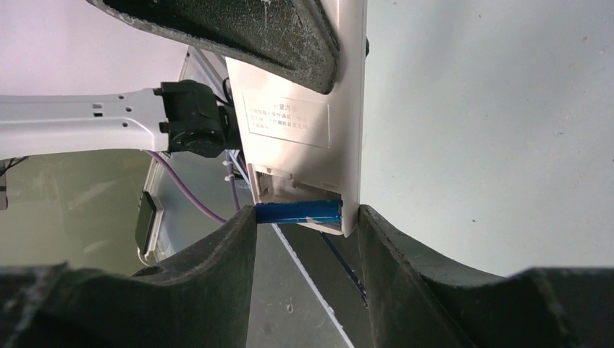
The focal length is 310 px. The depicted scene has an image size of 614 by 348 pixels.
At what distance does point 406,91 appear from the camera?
313mm

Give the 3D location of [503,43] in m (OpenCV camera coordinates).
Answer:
(0.158, -0.108, 0.252)

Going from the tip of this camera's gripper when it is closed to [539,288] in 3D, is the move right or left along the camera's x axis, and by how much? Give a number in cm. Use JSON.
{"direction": "right", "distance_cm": 2.6}

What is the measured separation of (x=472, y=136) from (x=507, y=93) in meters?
0.043

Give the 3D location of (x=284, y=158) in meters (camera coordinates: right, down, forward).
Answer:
(-0.010, -0.007, 0.125)

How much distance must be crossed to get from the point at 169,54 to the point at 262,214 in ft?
2.110

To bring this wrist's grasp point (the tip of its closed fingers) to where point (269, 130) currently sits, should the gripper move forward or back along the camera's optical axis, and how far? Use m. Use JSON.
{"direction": "back", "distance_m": 0.029}

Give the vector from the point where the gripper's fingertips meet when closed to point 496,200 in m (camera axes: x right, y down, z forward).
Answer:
(0.157, 0.004, 0.109)

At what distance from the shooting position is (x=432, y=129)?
0.295 meters

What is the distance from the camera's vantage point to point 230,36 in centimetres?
9.8

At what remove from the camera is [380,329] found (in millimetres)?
97

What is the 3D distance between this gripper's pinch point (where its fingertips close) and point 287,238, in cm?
30.2

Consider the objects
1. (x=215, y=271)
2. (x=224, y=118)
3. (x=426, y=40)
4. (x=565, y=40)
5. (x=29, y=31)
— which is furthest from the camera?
(x=29, y=31)

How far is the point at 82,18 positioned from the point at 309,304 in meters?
0.600

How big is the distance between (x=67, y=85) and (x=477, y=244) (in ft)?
2.369

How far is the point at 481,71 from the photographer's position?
10.39 inches

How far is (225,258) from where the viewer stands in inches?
3.36

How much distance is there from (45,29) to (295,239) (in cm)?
53.9

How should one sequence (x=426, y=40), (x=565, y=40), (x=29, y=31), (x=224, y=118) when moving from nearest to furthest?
(x=565, y=40), (x=426, y=40), (x=224, y=118), (x=29, y=31)

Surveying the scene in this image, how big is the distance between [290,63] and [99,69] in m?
0.665

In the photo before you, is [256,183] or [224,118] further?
[224,118]

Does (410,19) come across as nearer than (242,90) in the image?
No

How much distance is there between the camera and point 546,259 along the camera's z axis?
0.236 meters

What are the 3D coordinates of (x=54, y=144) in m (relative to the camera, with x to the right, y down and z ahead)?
(-0.264, -0.032, 0.319)

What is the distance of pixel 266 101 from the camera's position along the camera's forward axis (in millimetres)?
114

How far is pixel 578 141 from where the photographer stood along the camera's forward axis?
0.220m

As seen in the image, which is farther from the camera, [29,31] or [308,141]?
[29,31]
